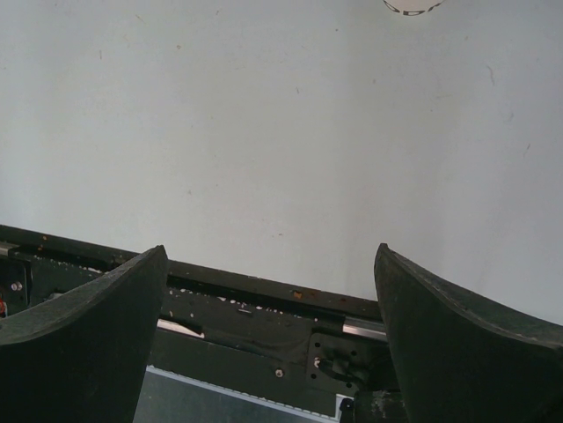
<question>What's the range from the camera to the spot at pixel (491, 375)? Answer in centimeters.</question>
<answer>~7.1 centimeters</answer>
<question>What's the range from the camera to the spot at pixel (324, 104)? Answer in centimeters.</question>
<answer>~38.5 centimeters</answer>
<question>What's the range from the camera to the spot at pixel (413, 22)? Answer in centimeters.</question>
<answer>~35.1 centimeters</answer>
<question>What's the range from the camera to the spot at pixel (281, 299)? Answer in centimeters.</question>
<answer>~44.1 centimeters</answer>
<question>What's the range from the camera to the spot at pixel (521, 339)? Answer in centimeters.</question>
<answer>~6.5 centimeters</answer>
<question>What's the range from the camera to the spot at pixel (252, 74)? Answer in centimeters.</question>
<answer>~40.0 centimeters</answer>
